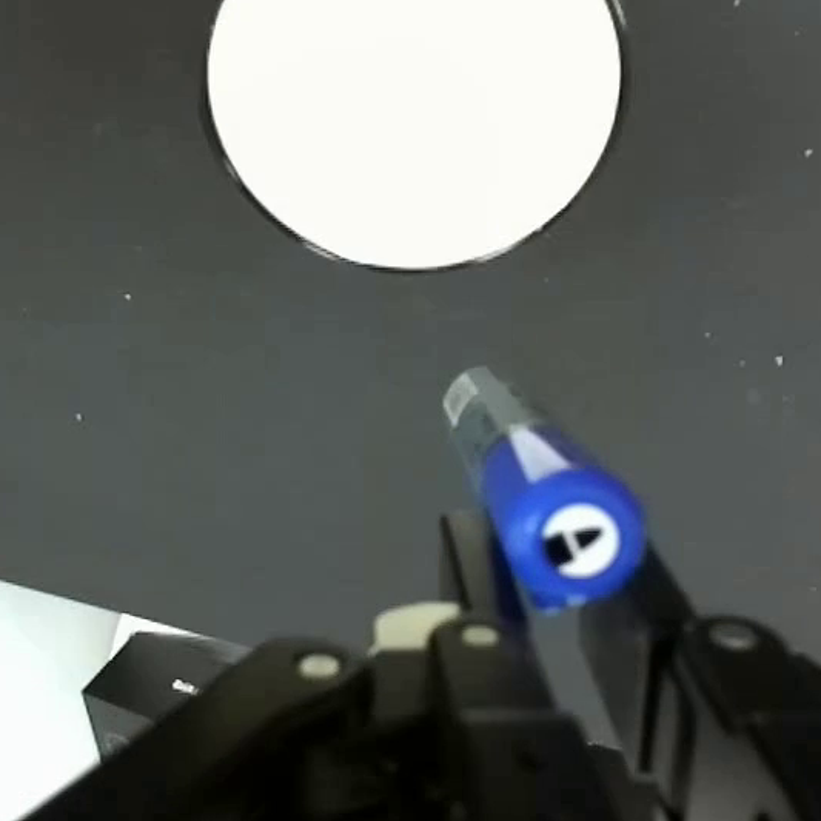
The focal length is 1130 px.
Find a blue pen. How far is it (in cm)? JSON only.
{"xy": [567, 519], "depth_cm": 14.4}
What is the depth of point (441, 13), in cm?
23.6
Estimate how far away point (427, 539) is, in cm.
50.0
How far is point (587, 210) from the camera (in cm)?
36.9
